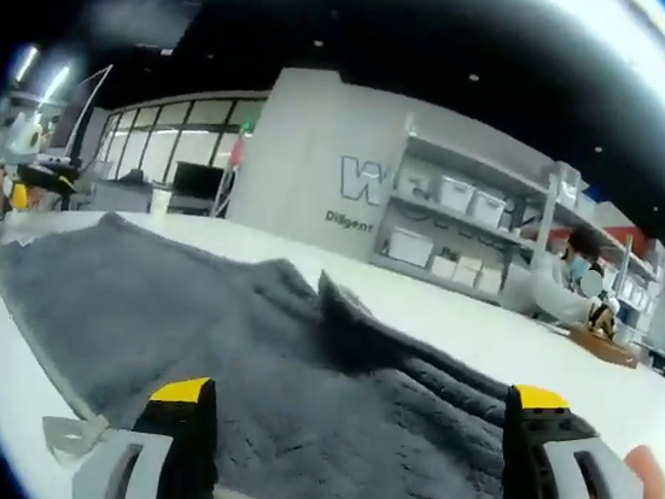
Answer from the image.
The spot at (542, 159) and the spot at (138, 275): which of them is farther from the lens?
[1] the spot at (542, 159)
[2] the spot at (138, 275)
1
Which is nearer to us in this shot, the spot at (185, 392) or the spot at (459, 177)?
[1] the spot at (185, 392)
[2] the spot at (459, 177)
1
Taking depth into account, what's the distance between the spot at (138, 275) and the spot at (336, 87)?
[1] 5.98 m
[2] 3.04 m
2
Please verify whether the lens is less than 6 m from the spot at (319, 80).
[1] No
[2] Yes
2
